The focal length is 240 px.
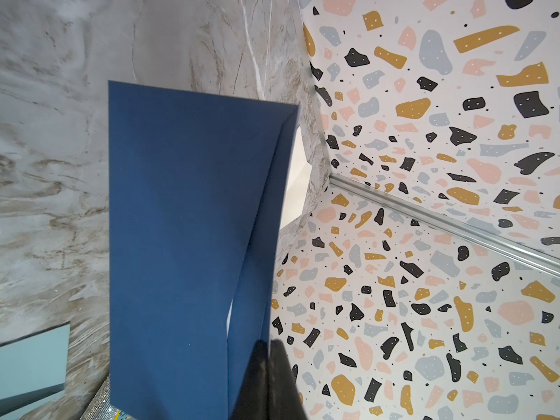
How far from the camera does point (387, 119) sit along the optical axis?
481 mm

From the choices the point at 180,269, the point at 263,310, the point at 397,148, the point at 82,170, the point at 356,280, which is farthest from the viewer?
the point at 356,280

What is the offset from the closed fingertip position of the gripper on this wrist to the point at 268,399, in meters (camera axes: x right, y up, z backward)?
(0.001, 0.005, 0.030)

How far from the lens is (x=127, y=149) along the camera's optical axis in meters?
0.114

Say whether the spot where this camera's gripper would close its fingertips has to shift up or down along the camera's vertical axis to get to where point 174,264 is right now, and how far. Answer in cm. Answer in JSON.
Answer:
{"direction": "up", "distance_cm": 2.7}

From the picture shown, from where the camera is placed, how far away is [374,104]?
47.2 cm

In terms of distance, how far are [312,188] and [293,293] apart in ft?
0.998

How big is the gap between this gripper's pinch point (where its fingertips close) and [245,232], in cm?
4.8

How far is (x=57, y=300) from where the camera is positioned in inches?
9.49

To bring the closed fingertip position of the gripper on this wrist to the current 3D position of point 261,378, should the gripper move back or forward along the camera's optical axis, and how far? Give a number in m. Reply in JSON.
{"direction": "back", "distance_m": 0.024}

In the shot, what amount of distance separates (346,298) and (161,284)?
636 mm

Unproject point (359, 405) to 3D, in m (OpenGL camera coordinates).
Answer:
(0.199, -0.460, -0.582)

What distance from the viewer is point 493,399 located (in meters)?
0.526

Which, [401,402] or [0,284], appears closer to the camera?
[0,284]

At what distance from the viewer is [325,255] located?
0.731 m

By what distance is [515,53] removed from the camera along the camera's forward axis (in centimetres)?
29.2

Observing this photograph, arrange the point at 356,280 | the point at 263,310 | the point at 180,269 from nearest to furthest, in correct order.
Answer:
the point at 263,310 < the point at 180,269 < the point at 356,280

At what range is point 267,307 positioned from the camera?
0.096 m

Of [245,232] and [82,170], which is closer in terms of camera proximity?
[245,232]

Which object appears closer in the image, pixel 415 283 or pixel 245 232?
pixel 245 232

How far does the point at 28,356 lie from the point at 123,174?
0.282 m

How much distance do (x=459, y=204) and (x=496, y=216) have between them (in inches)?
2.79

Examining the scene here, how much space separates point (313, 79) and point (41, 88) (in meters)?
0.438

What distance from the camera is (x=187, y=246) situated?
12.0 cm

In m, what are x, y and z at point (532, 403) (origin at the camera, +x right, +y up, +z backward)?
(0.535, -0.384, -0.508)

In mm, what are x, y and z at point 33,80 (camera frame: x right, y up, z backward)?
(-186, 91, -173)

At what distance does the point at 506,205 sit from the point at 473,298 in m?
0.235
